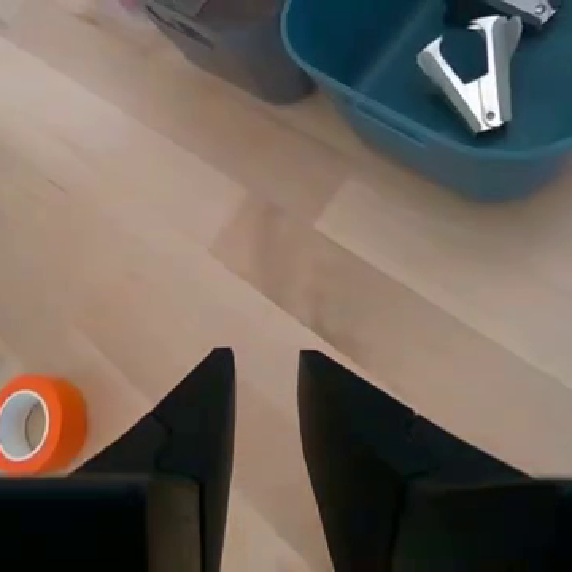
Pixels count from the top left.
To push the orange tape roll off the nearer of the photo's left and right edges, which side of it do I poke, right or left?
Right
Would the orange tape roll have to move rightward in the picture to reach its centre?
Yes
